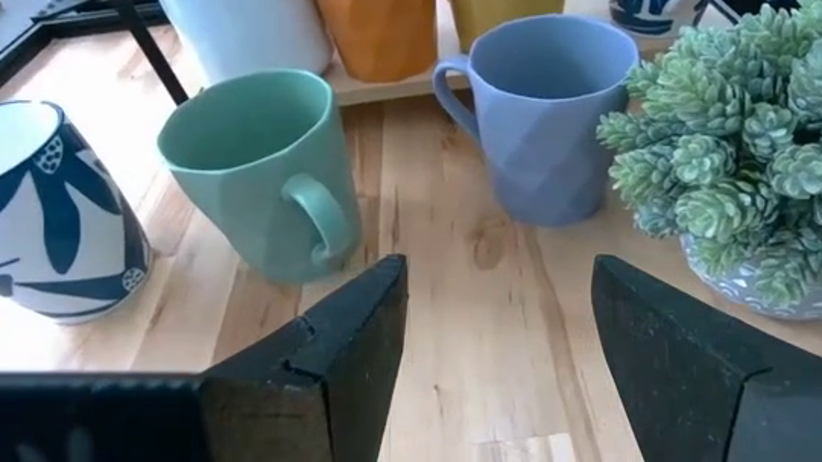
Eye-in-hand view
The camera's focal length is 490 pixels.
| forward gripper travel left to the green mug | 7 in |
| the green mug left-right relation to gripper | Left |
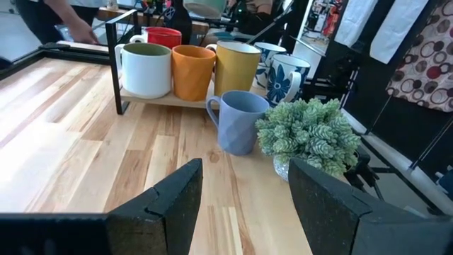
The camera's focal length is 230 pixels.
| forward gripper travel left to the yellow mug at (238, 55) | 14 in |
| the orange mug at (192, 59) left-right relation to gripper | Left |
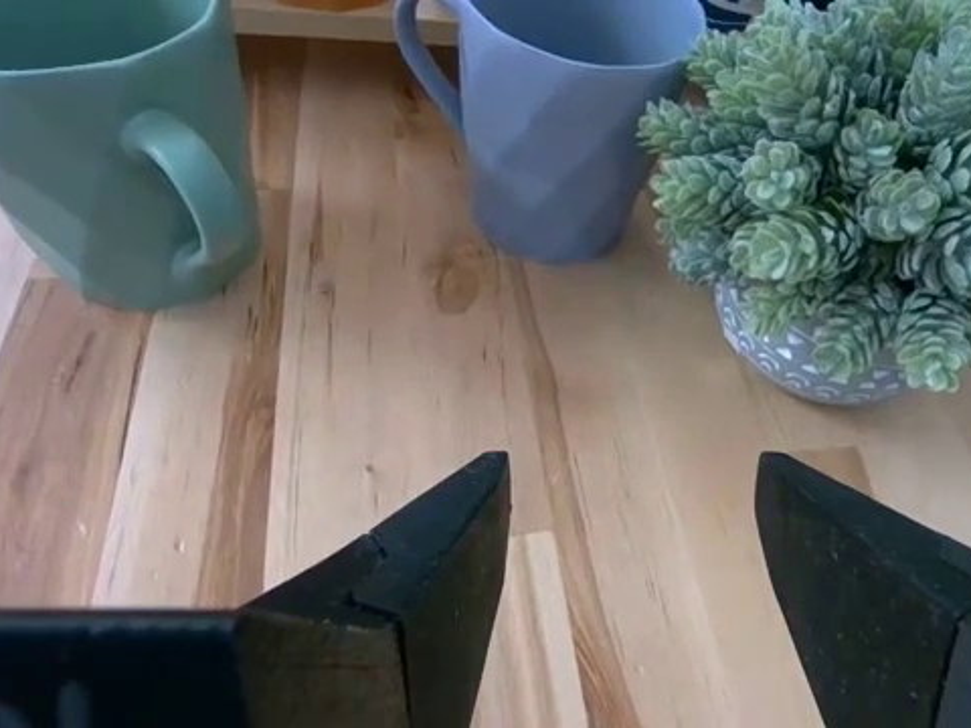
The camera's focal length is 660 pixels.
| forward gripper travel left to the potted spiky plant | 3 in |
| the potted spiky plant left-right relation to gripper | Right |
